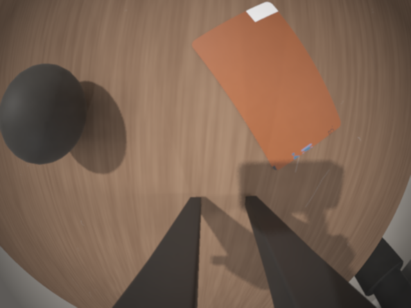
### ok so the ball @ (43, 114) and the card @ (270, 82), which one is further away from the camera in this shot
the card

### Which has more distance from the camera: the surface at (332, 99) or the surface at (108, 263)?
the surface at (108, 263)

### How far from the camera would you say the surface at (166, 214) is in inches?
around 4.4 inches

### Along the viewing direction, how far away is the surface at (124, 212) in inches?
around 4.5 inches

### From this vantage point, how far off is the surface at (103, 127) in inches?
around 3.8 inches

